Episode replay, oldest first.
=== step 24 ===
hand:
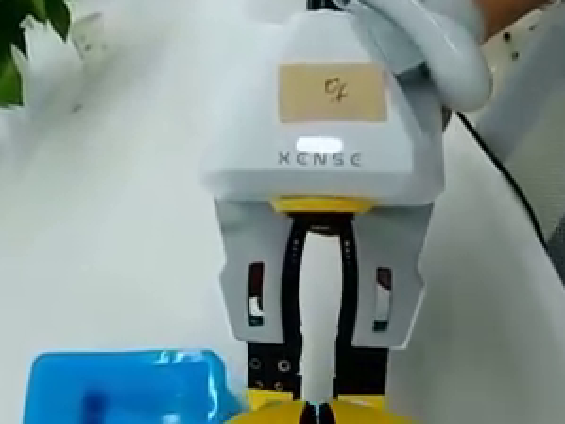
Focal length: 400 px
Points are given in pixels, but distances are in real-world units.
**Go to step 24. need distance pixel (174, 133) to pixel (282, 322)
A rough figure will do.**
about 32 centimeters

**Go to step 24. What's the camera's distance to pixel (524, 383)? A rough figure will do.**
about 20 centimeters

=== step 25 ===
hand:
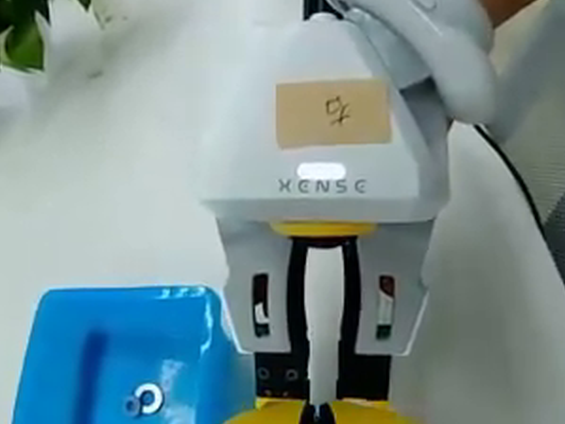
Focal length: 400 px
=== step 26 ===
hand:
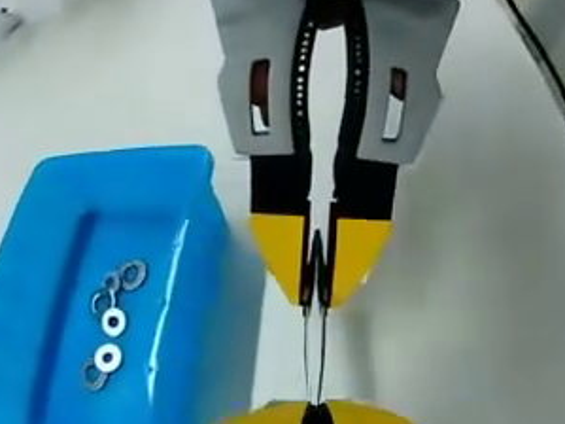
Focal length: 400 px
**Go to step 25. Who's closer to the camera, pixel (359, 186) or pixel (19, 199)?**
pixel (359, 186)

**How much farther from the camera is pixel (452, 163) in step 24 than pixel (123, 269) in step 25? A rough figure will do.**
4 centimeters

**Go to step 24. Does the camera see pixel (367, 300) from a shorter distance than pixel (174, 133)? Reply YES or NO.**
YES

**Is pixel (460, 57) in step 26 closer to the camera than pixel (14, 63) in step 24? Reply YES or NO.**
YES

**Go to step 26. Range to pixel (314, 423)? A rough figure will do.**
about 10 centimeters

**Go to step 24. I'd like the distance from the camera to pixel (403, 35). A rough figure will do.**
about 9 centimeters

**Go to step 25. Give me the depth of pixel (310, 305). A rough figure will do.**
about 26 centimeters

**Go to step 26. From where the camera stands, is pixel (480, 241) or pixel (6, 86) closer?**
pixel (480, 241)

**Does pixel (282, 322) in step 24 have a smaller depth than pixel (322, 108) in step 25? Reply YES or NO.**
NO

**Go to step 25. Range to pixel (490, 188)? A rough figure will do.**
about 30 centimeters

